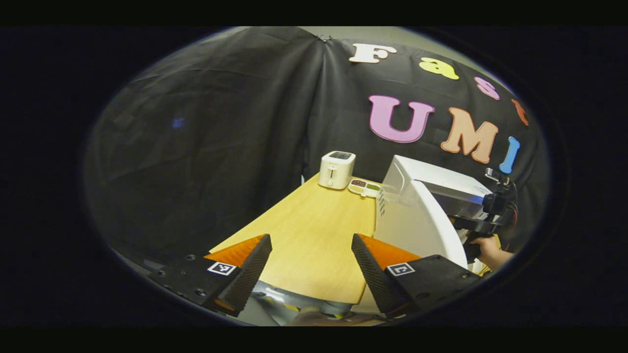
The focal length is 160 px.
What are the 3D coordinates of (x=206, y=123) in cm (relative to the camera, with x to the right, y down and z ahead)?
(-32.9, -19.4, 37.3)

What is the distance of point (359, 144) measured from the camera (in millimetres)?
759

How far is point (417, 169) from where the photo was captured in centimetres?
35.4

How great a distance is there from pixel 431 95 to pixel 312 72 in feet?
1.998

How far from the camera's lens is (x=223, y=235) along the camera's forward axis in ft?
1.847

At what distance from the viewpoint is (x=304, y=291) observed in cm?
22.5

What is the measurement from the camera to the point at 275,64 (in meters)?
0.462

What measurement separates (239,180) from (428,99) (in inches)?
36.98

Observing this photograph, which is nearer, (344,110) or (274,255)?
(274,255)

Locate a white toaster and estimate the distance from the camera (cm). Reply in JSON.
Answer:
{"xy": [336, 169], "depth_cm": 60.4}

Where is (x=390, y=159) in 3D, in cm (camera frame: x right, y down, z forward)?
(39.6, -11.1, 72.9)

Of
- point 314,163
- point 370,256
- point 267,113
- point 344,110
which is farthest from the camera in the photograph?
point 314,163

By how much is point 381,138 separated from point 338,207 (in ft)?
1.495

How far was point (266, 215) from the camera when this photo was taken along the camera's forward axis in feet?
1.412

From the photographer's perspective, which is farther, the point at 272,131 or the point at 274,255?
the point at 272,131

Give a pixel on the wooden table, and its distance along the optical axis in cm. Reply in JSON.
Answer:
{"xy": [314, 231], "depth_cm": 40.1}

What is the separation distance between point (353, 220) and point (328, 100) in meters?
0.652

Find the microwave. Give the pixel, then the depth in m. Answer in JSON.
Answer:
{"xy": [442, 184], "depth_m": 0.273}

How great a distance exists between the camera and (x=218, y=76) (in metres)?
0.318

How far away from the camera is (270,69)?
0.456 meters
